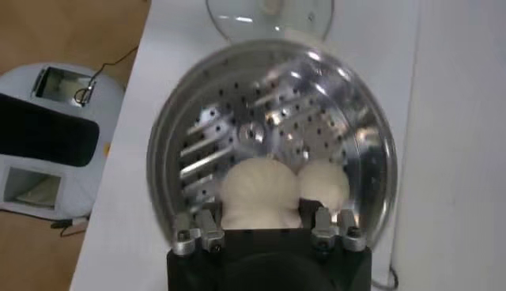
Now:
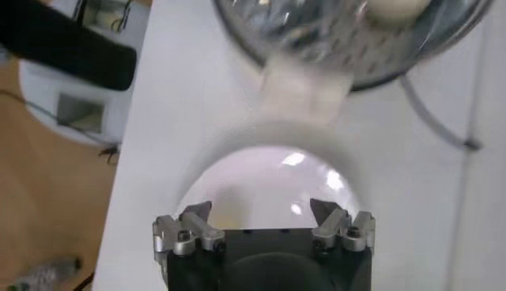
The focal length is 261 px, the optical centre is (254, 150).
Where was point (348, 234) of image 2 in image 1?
on the gripper
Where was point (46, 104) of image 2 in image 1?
out of view
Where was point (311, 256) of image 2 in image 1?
on the gripper
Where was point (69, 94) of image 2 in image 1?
[20, 168]
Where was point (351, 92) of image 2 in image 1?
hidden
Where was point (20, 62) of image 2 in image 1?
out of view
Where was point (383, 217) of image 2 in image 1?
out of view
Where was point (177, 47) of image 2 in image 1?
[133, 183]
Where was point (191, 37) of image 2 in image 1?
hidden
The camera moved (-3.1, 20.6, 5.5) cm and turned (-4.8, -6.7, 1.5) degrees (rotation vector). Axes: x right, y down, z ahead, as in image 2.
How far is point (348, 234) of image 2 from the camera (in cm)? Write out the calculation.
Same point in image 1: it moves with the camera, so can't triangulate
Depth by eye ≈ 15.8 cm
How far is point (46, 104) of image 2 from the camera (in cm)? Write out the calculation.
Same point in image 1: out of view, so can't triangulate
Depth by eye ≈ 92.9 cm
